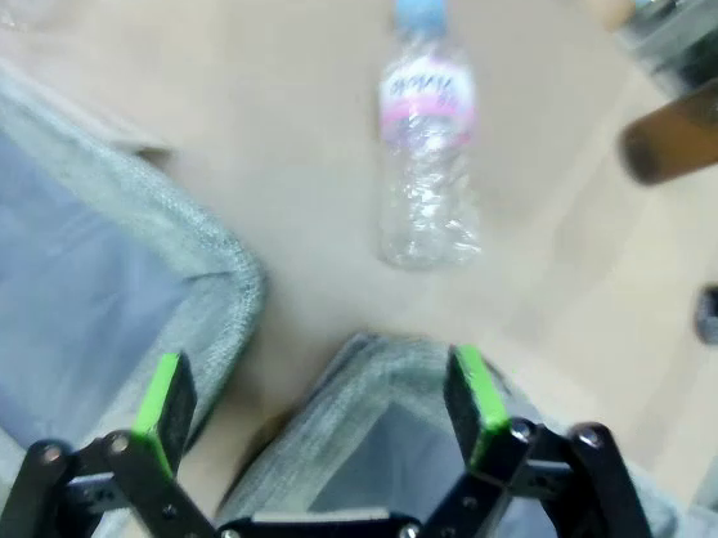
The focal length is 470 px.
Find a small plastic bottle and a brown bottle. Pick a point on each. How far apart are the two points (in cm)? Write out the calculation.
Small plastic bottle: at (427, 88), depth ≈ 24.1 cm
Brown bottle: at (668, 144), depth ≈ 25.6 cm
Gap in the image plane ≈ 19.2 cm
Depth gap = 25.6 - 24.1 = 1.5 cm
Distance = sqrt(gap in the image plane^2 + depth gap^2) = sqrt(19.2^2 + 1.5^2) = 19.3 cm
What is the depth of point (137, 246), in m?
0.26
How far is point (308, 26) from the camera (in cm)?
29.5
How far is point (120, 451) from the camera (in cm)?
9.0
